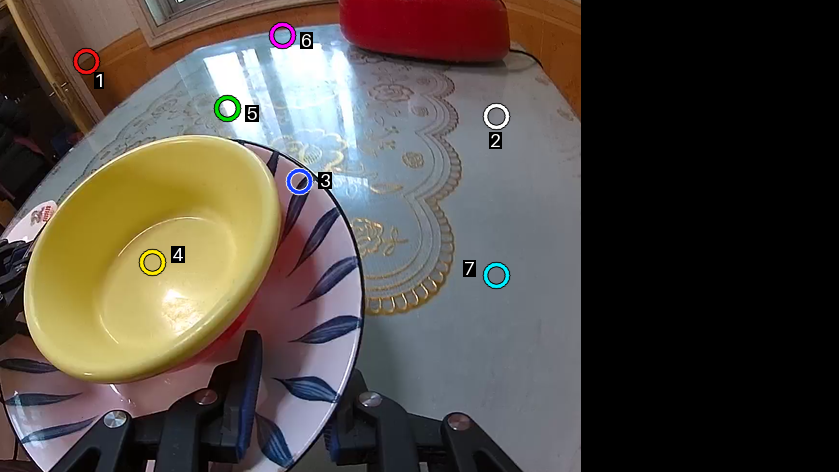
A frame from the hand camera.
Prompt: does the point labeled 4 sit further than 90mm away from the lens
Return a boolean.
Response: True

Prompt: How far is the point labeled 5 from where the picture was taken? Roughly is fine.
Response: 399mm

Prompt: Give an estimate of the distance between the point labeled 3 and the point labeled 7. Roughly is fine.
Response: 141mm

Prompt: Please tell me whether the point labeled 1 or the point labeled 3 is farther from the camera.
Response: The point labeled 1

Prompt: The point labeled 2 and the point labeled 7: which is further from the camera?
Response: The point labeled 2

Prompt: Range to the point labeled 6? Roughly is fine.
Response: 662mm

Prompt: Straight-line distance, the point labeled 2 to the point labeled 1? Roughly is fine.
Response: 2825mm

